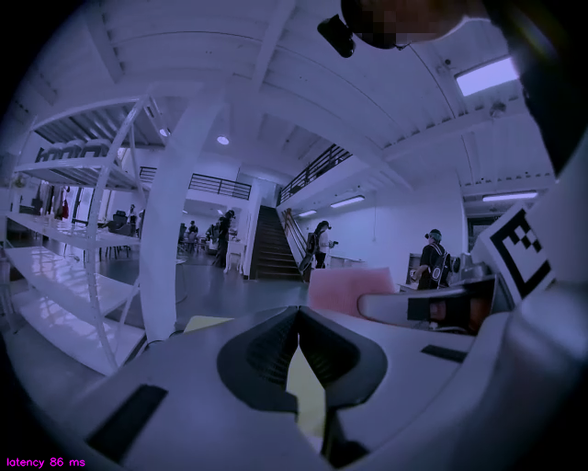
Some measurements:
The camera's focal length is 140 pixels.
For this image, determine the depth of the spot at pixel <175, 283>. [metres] 1.73 metres, roughly.
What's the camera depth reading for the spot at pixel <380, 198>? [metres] I'd estimate 3.11 metres.
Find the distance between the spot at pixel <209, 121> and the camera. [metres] 0.97 metres from the camera.
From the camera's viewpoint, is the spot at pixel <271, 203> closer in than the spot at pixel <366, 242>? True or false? false
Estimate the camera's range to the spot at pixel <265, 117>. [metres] Around 3.63 metres.
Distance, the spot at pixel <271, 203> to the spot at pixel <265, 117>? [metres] ~3.41 metres
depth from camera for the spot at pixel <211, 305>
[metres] Depth: 1.52 metres.
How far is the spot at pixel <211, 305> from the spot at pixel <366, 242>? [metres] Straight line: 3.49 metres.
